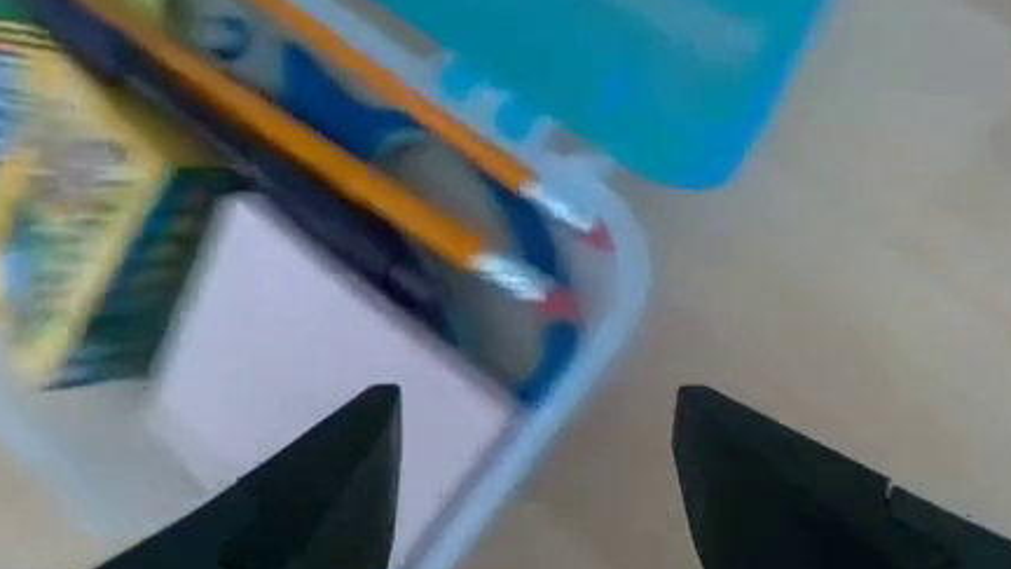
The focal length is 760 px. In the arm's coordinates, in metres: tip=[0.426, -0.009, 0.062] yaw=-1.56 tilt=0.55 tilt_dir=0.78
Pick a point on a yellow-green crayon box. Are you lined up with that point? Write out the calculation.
Yellow-green crayon box: pixel (54, 188)
Spot straight below the gripper: (637, 371)
Error right in the picture ≈ -0.135 m
Error up in the picture ≈ 0.042 m
Picture right, in the arm's axes = (cos(yaw), sin(yaw)) = (cos(-1.56), sin(-1.56)) = (0.011, -1.000)
Picture up, in the arm's axes = (-sin(yaw), cos(yaw)) = (1.000, 0.011)
Move = error right * picture right + error up * picture up = -0.135 * (0.011, -1.000) + 0.042 * (1.000, 0.011) = (0.041, 0.135) m
Target = tip + move = (0.426, -0.009) + (0.041, 0.135) = (0.467, 0.126) m
Distance to move = sqrt(0.041^2 + 0.135^2) = 0.141 m
Lined up (within 0.02 m)? 0.141 >= 0.02, so no
